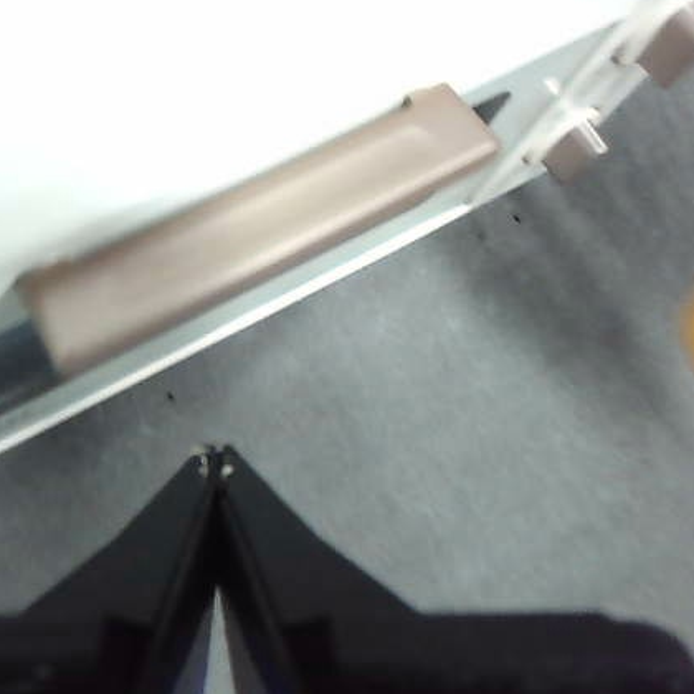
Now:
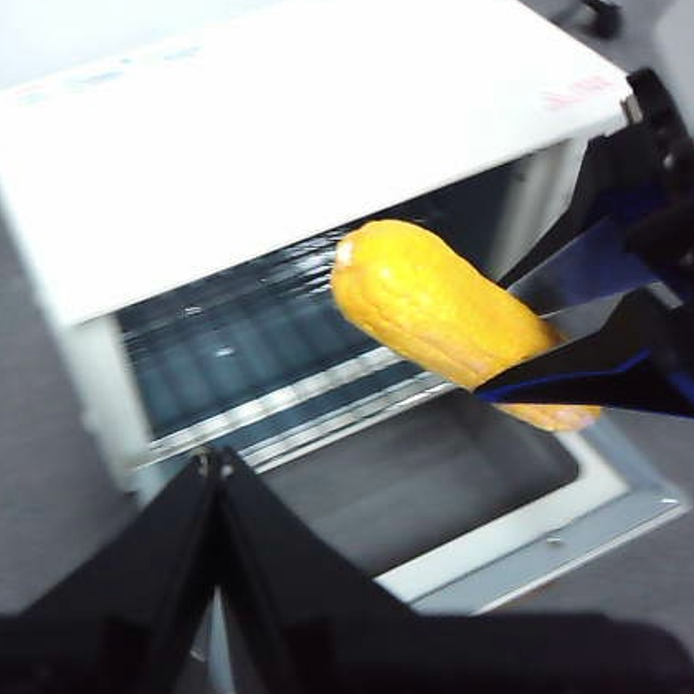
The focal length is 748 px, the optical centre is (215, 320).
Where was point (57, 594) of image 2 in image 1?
on the gripper
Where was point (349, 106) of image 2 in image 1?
out of view
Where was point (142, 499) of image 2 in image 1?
out of view
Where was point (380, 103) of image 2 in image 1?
out of view
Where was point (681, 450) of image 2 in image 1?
[651, 378]
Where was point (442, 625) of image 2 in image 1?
on the gripper
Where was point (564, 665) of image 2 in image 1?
on the gripper
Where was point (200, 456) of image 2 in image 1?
on the gripper
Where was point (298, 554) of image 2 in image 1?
on the gripper
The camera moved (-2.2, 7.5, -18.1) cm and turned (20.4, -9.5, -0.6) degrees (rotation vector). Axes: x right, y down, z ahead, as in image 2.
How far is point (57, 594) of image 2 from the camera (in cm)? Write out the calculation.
In image 1: it moves with the camera, so can't triangulate
Depth ≈ 8.3 cm
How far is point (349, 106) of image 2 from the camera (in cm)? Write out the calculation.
In image 1: out of view, so can't triangulate
Depth ≈ 42.7 cm
